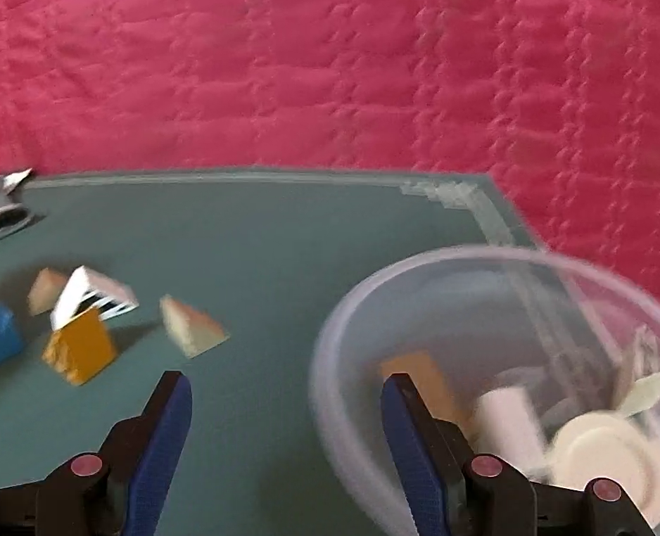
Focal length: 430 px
Question: Which lies at a shorter distance from the camera: point (102, 380) or point (544, 42)?
Answer: point (102, 380)

Question: Which one is closer up, point (205, 526) or point (371, 400)?
Answer: point (205, 526)

Question: Estimate how far from the lens point (428, 334) is. Measure in mm.
Answer: 253 mm

Question: What depth does the camera see point (335, 181) at (mm)?
Answer: 483 mm

